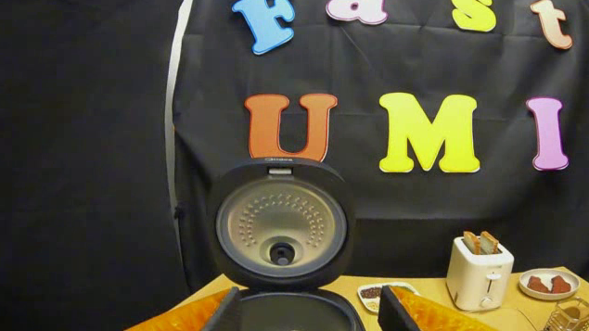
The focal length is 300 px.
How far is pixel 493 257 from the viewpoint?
0.54 m

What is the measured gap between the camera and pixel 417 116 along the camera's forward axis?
36.36 inches

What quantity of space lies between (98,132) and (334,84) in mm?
824

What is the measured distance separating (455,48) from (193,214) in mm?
1203

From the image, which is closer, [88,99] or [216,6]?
[88,99]

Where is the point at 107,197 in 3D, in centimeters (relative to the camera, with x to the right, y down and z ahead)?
(-63.3, 11.9, 84.8)

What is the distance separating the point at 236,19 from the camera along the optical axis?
1043 mm

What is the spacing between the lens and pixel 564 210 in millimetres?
742

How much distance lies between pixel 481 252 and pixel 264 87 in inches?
35.79

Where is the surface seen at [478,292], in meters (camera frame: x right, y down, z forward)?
(0.415, 0.337, 0.527)

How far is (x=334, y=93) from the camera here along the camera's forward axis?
3.239 feet

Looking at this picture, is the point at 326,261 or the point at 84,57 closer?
the point at 326,261

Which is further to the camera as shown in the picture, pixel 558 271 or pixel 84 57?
pixel 84 57

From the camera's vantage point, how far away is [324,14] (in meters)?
0.98

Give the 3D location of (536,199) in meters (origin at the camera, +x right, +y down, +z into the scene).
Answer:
(0.850, 0.142, 0.784)

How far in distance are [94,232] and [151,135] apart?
43.9 centimetres

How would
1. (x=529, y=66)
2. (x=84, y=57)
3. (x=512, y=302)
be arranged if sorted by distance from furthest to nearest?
(x=529, y=66), (x=84, y=57), (x=512, y=302)

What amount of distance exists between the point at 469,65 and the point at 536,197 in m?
0.60

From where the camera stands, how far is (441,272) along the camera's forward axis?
877 millimetres

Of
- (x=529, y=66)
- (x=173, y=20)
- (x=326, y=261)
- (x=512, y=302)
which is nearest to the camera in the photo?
(x=326, y=261)

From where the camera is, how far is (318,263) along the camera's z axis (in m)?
0.46

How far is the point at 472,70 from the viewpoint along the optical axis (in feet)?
2.85

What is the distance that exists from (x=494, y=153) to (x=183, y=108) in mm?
1145
